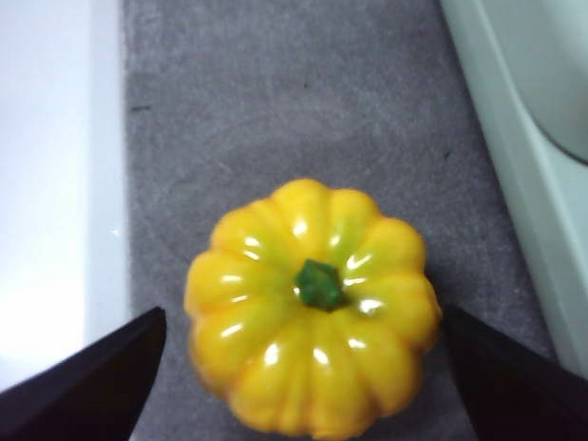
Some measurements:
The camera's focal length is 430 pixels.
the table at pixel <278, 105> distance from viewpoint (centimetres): 20.2
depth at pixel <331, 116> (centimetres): 19.8
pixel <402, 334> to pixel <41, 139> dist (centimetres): 18.2
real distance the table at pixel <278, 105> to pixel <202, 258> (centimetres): 10.0
